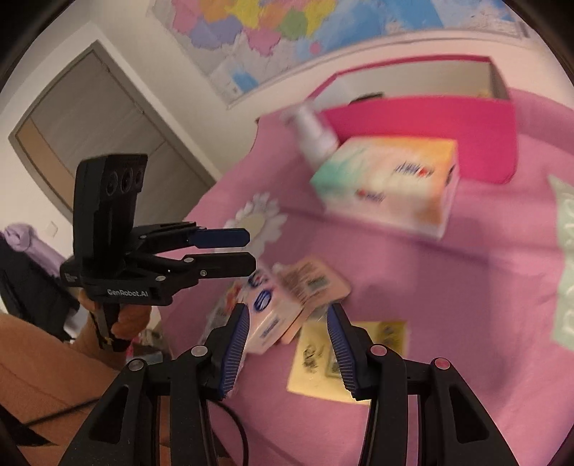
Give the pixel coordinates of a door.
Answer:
(90, 125)

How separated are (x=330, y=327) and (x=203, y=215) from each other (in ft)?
1.368

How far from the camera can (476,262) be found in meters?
0.123

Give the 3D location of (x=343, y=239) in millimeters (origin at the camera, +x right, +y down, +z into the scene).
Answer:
(53, -13, 211)

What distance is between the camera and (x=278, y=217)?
29.4 centimetres

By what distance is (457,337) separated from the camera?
0.347 feet

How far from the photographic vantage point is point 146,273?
13.0 cm

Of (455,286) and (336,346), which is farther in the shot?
(455,286)

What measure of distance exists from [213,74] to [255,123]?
0.837 feet

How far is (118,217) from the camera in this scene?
0.143m

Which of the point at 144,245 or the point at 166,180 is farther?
the point at 166,180

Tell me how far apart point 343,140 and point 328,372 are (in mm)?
241

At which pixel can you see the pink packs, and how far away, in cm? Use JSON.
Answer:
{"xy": [276, 315], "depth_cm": 14.9}

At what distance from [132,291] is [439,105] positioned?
0.270 metres

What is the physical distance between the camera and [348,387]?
0.073 meters

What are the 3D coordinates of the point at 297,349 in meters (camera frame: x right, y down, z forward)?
(0.006, 0.065, 0.140)

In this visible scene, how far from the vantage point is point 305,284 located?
183 mm

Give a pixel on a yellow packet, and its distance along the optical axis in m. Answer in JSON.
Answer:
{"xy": [311, 371], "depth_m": 0.123}

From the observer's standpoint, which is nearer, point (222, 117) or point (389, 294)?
point (389, 294)

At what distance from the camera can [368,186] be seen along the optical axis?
16.1 centimetres
